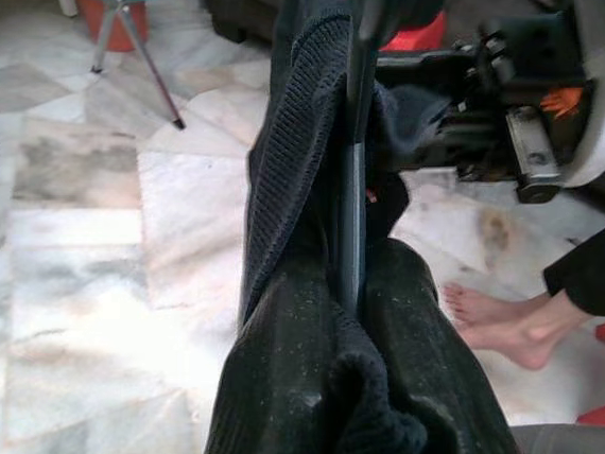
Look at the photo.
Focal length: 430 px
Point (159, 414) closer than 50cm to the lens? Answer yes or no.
no

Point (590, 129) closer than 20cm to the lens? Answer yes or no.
yes

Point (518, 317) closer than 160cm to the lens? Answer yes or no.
yes

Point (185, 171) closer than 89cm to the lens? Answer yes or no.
no

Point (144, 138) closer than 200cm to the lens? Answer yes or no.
yes

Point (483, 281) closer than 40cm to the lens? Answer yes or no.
no

